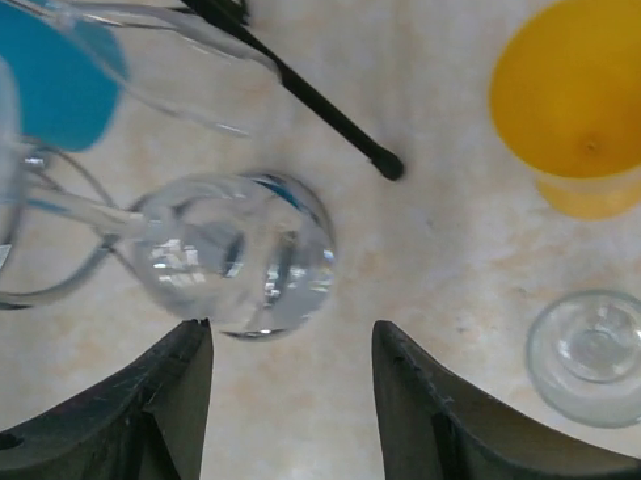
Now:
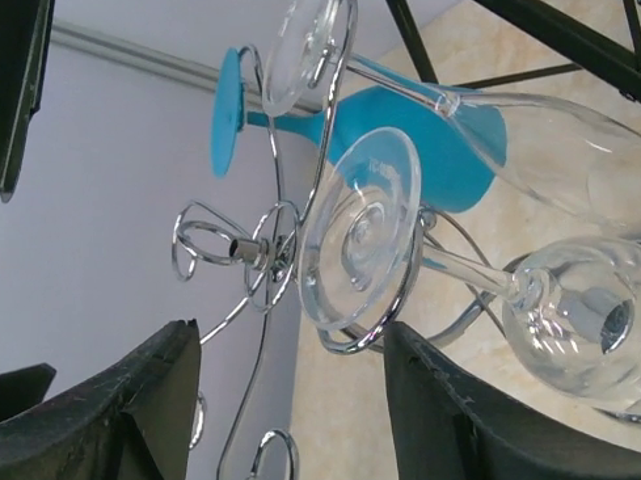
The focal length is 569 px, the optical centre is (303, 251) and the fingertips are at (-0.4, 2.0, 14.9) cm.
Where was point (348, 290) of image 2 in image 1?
out of view
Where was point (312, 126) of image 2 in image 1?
out of view
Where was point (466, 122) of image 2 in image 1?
[86, 35]
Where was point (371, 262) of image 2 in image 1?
out of view
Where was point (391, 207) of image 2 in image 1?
out of view
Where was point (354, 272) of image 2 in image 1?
out of view
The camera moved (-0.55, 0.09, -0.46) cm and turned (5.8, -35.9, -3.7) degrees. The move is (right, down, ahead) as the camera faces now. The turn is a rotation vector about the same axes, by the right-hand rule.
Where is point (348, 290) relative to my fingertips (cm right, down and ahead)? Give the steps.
Match in image 1: out of view, so can't triangulate
Estimated depth ~ 18.6 cm
Right of the camera = (x - centre x) * depth / focal length = (348 - 303) * 18.6 / 569 = 1.5 cm
Down from the camera = (y - centre y) * depth / focal length = (290 - 251) * 18.6 / 569 = 1.3 cm
From the fingertips = (right, down, depth) - fingertips = (1.5, 1.3, 18.6) - (-0.4, 2.0, 14.9) = (1.9, -0.7, 3.7) cm
If I closed now, would that point be between the fingertips? no
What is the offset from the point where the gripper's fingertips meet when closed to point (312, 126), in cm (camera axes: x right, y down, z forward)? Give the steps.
Match in image 1: out of view, so can't triangulate
Estimated depth ~ 34.0 cm
Right of the camera = (x - centre x) * depth / focal length = (312 - 303) * 34.0 / 569 = 0.5 cm
Down from the camera = (y - centre y) * depth / focal length = (126 - 251) * 34.0 / 569 = -7.5 cm
From the fingertips = (right, down, depth) - fingertips = (0.5, -7.5, 34.0) - (-0.4, 2.0, 14.9) = (0.9, -9.5, 19.1) cm
If I closed now, would that point be between the fingertips? no
